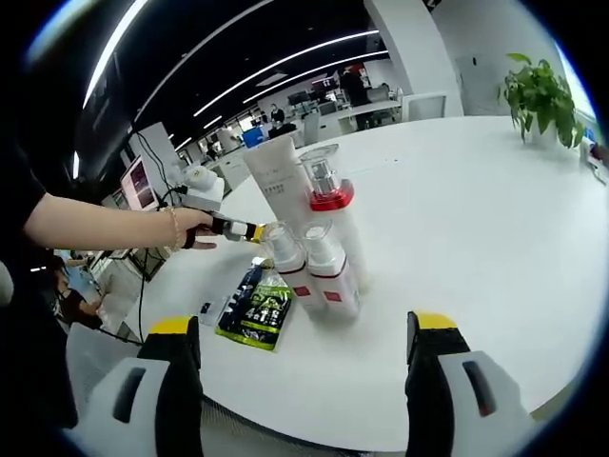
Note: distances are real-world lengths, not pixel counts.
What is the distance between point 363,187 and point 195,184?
35.4cm

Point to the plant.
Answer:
(543, 95)

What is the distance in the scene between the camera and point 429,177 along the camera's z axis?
0.37 meters

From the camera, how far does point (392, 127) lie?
2.833ft

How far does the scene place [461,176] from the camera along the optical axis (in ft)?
1.06

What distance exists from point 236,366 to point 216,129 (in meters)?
5.94

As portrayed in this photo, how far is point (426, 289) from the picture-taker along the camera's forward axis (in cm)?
19.1

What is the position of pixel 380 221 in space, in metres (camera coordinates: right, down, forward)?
(0.132, -0.013, 0.325)

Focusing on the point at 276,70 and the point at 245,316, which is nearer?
the point at 245,316

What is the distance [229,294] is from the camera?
32.0cm

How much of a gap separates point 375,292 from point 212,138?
5.83 meters

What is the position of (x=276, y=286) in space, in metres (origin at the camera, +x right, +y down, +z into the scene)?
(-0.038, 0.085, 0.290)

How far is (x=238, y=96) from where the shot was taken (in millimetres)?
4499

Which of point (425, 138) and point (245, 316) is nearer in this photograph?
point (245, 316)

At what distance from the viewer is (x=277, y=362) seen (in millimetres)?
192

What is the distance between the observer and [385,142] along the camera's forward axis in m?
0.68

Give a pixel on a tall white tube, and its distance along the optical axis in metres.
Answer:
(275, 186), 0.201 metres

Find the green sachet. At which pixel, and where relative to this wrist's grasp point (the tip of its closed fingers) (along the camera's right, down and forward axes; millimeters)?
[257, 311], offset (-74, 60, 132)

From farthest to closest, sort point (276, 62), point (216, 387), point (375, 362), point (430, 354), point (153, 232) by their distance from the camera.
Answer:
1. point (276, 62)
2. point (153, 232)
3. point (216, 387)
4. point (375, 362)
5. point (430, 354)

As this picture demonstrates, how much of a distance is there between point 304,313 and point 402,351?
0.13 metres

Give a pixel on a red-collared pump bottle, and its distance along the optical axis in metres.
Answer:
(328, 200), 0.172 metres
